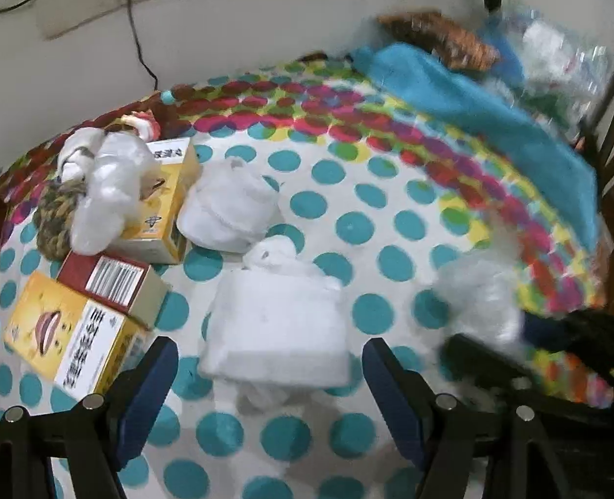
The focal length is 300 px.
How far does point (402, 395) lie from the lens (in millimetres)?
78

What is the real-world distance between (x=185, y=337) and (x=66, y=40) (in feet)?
1.01

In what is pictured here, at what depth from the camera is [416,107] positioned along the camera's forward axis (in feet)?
0.90

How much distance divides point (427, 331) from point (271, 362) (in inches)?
3.82

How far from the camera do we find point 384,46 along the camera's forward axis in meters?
0.34

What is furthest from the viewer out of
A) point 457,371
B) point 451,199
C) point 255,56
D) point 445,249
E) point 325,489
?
point 255,56

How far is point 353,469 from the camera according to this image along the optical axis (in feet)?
0.39

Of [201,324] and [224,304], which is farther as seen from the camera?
[201,324]

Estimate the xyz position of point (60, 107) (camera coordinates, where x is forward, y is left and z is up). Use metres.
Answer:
(0.223, 0.266, 0.164)

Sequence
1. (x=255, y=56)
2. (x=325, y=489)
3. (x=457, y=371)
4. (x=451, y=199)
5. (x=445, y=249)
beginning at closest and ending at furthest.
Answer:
(x=325, y=489), (x=457, y=371), (x=445, y=249), (x=451, y=199), (x=255, y=56)

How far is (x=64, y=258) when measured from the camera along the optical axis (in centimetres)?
14.0

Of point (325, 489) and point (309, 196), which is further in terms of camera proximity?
point (309, 196)

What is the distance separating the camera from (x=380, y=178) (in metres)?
0.21

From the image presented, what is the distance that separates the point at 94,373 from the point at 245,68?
1.090 ft

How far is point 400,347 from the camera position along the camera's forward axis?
0.15 m

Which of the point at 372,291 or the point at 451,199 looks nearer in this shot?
the point at 372,291

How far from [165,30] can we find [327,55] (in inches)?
7.68

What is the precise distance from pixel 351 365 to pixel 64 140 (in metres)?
0.35

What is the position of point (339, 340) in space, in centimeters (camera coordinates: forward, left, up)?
(11.7, -1.3, -3.6)

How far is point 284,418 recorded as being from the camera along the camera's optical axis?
13.1 cm

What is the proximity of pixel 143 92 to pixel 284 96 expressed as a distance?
0.526 feet

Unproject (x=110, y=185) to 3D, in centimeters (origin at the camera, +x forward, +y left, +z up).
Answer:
(11.9, 9.3, 3.2)

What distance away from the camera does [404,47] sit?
25.9 centimetres
